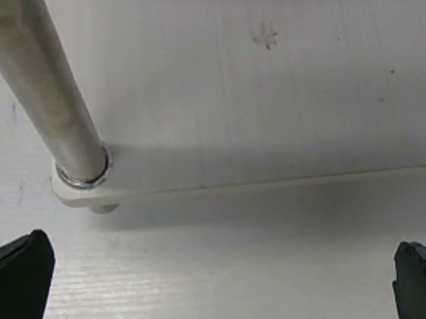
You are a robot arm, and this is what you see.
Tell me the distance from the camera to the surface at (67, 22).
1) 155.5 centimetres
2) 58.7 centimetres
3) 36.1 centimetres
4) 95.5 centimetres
3
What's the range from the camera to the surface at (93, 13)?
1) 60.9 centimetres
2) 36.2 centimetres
2
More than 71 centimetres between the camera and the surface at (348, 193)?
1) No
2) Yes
1
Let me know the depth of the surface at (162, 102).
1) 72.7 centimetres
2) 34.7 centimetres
2
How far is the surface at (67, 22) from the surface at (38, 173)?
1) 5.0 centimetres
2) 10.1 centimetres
2
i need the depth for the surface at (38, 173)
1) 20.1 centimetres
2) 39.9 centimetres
2
